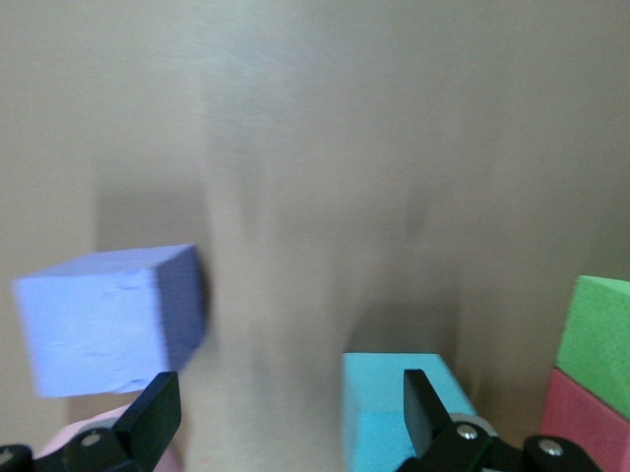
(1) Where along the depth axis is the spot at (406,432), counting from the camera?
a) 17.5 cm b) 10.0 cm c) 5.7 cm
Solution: a)
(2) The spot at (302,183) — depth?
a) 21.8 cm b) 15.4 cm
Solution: a)
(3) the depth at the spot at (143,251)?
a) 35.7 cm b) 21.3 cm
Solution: b)
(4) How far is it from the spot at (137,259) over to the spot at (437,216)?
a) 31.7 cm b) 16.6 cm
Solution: b)
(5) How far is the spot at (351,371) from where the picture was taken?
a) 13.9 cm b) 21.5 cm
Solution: b)
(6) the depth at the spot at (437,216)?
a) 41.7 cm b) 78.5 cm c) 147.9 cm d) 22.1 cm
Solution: d)
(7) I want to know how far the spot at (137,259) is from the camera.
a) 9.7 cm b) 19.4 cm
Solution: b)
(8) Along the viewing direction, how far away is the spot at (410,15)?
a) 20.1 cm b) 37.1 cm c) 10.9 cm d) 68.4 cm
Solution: a)
